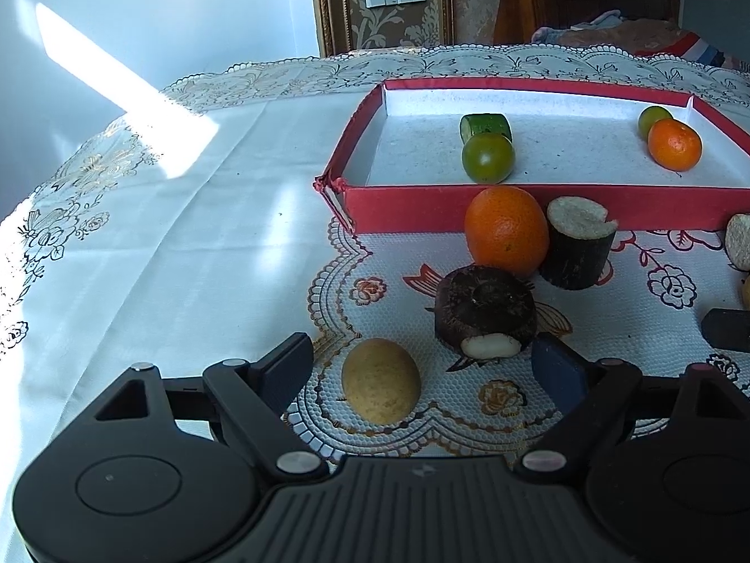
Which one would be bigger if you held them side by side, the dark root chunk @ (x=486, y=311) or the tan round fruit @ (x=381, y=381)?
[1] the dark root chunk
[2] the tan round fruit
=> 1
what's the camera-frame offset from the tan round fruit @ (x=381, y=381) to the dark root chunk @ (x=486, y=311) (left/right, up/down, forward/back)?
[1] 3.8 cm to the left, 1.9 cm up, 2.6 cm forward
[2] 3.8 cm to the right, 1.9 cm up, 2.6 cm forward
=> 2
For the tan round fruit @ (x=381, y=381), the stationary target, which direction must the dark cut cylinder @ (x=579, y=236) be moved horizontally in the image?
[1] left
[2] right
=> 1
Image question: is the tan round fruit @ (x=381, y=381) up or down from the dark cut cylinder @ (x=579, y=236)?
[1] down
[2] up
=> 1
